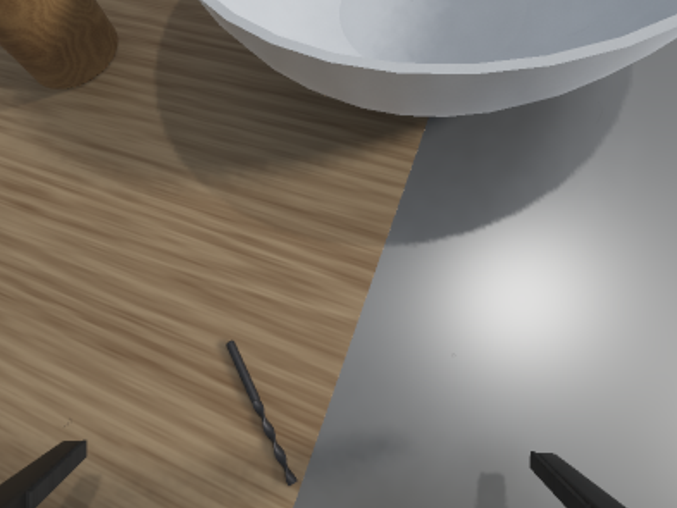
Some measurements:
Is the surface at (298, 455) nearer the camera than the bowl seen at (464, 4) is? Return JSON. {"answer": true}
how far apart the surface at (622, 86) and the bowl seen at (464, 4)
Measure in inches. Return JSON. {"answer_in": 2.8}
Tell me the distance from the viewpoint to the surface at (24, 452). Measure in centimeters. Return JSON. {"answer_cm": 14.3}
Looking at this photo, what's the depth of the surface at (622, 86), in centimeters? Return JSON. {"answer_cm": 17.5}
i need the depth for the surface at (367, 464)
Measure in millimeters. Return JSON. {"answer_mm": 136}
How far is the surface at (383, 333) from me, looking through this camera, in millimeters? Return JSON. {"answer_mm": 149}
